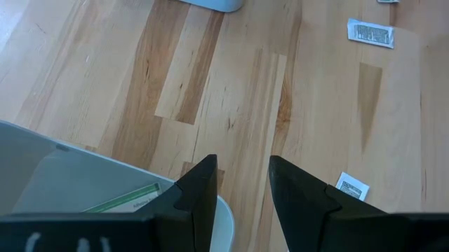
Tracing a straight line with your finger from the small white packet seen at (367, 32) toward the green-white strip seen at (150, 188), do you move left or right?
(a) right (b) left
b
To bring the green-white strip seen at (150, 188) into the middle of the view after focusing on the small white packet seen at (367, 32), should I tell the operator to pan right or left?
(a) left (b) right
a
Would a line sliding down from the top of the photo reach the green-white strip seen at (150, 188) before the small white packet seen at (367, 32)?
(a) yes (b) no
b
